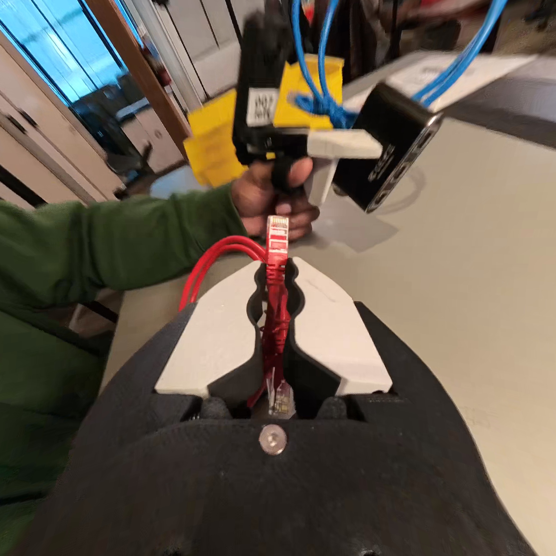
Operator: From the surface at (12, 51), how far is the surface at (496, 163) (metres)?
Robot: 4.524 m.
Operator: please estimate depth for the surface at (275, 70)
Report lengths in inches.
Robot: 9.0 in.
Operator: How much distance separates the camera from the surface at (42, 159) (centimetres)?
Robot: 235.3 cm.
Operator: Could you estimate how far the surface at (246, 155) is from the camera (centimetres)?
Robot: 27.2 cm.
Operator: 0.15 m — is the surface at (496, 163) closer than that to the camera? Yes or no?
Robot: No.
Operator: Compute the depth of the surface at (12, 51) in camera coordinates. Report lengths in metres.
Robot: 2.540 m.
